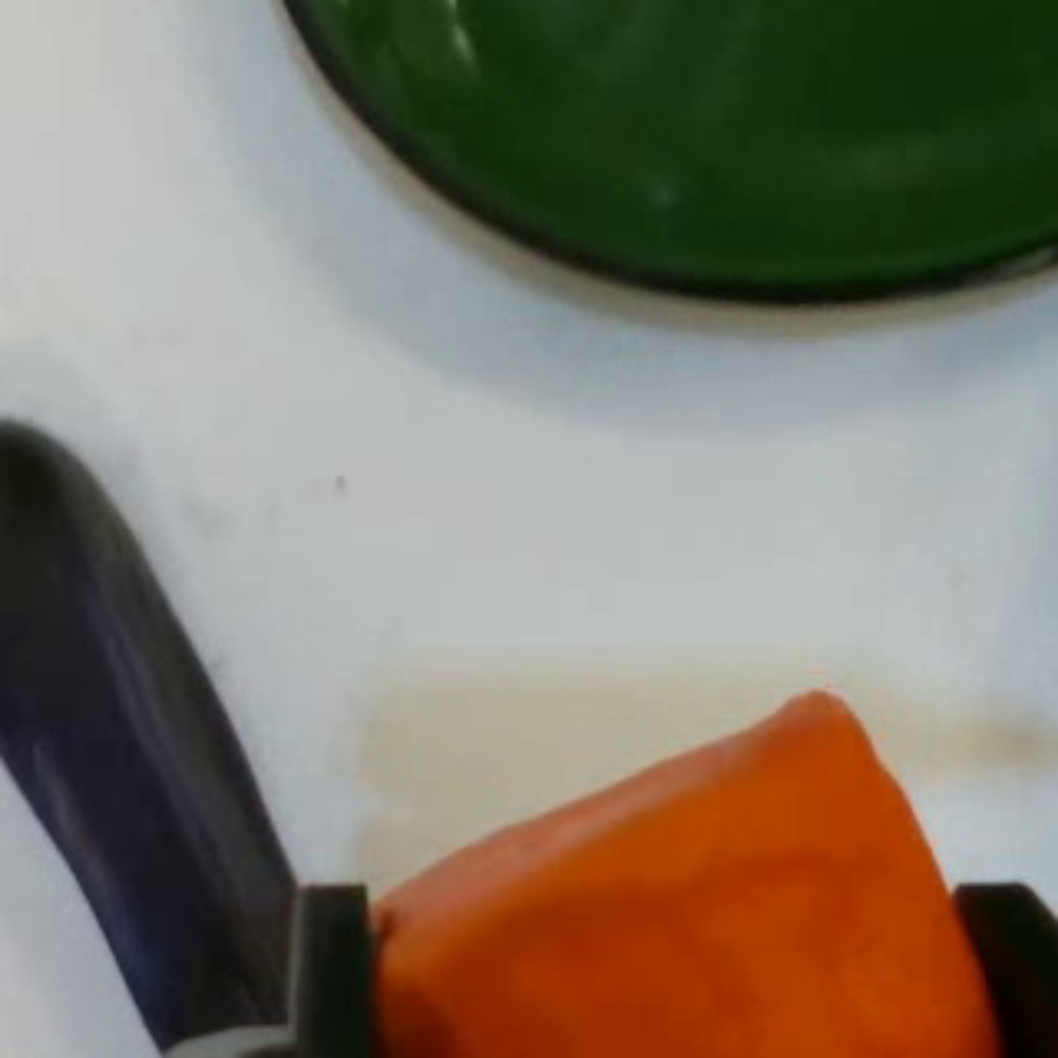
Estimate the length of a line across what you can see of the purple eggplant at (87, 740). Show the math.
Physical size ~ 4.3 cm
Opposite edges: (14, 779), (207, 678)
Size in pixels = sqrt((207 - 14)**2 + (779 - 678)**2) = 218 px
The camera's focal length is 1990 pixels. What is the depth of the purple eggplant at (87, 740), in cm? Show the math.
Distance from the camera = focal length * physical size / size in pixels = 1990 * 4.3 / 218 = 39.3 cm
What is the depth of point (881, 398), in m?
0.366
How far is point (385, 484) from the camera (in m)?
0.395
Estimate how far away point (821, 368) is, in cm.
36.9
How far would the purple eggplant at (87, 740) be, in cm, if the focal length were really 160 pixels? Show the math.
Distance from the camera = focal length * physical size / size in pixels = 160 * 4.3 / 218 = 3.2 cm
